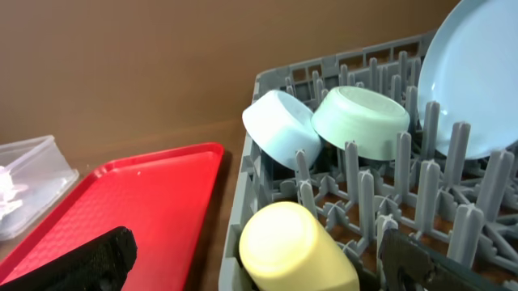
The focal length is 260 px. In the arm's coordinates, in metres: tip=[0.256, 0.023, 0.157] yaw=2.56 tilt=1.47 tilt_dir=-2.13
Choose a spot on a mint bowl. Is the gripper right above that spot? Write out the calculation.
Mint bowl: pixel (361, 121)
Where the gripper would land: below the picture
Error right in the picture: about 0.097 m
Error up in the picture: about 0.192 m
Picture right, in the arm's axes = (cos(yaw), sin(yaw)) = (cos(2.56), sin(2.56)) = (-0.836, 0.549)
Picture up, in the arm's axes = (-sin(yaw), cos(yaw)) = (-0.549, -0.836)
Move = error right * picture right + error up * picture up = 0.097 * (-0.836, 0.549) + 0.192 * (-0.549, -0.836) = (-0.186, -0.107) m
Target = tip + move = (0.256, 0.023) + (-0.186, -0.107) = (0.070, -0.084) m
Distance to move = sqrt((-0.186)^2 + (-0.107)^2) = 0.215 m
Lined up (within 0.02 m)? 0.215 >= 0.02, so no
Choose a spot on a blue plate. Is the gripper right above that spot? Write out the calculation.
Blue plate: pixel (477, 81)
Where the gripper would land: below the picture
Error right in the picture: about 0.241 m
Error up in the picture: about 0.230 m
Picture right, in the arm's axes = (cos(yaw), sin(yaw)) = (cos(2.56), sin(2.56)) = (-0.836, 0.549)
Picture up, in the arm's axes = (-sin(yaw), cos(yaw)) = (-0.549, -0.836)
Move = error right * picture right + error up * picture up = 0.241 * (-0.836, 0.549) + 0.230 * (-0.549, -0.836) = (-0.328, -0.060) m
Target = tip + move = (0.256, 0.023) + (-0.328, -0.060) = (-0.072, -0.037) m
Distance to move = sqrt((-0.328)^2 + (-0.060)^2) = 0.333 m
Lined up (within 0.02 m)? 0.333 >= 0.02, so no
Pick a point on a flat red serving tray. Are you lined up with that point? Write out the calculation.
Flat red serving tray: pixel (121, 211)
Where the gripper would land: below the picture
Error right in the picture: about -0.269 m
Error up in the picture: about 0.245 m
Picture right, in the arm's axes = (cos(yaw), sin(yaw)) = (cos(2.56), sin(2.56)) = (-0.836, 0.549)
Picture up, in the arm's axes = (-sin(yaw), cos(yaw)) = (-0.549, -0.836)
Move = error right * picture right + error up * picture up = -0.269 * (-0.836, 0.549) + 0.245 * (-0.549, -0.836) = (0.090, -0.353) m
Target = tip + move = (0.256, 0.023) + (0.090, -0.353) = (0.346, -0.330) m
Distance to move = sqrt(0.090^2 + (-0.353)^2) = 0.364 m
Lined up (within 0.02 m)? 0.364 >= 0.02, so no
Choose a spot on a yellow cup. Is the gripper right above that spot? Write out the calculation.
Yellow cup: pixel (295, 247)
Where the gripper would land: below the picture
Error right in the picture: about 0.009 m
Error up in the picture: about 0.043 m
Picture right, in the arm's axes = (cos(yaw), sin(yaw)) = (cos(2.56), sin(2.56)) = (-0.836, 0.549)
Picture up, in the arm's axes = (-sin(yaw), cos(yaw)) = (-0.549, -0.836)
Move = error right * picture right + error up * picture up = 0.009 * (-0.836, 0.549) + 0.043 * (-0.549, -0.836) = (-0.031, -0.031) m
Target = tip + move = (0.256, 0.023) + (-0.031, -0.031) = (0.225, -0.008) m
Distance to move = sqrt((-0.031)^2 + (-0.031)^2) = 0.044 m
Lined up (within 0.02 m)? 0.044 >= 0.02, so no
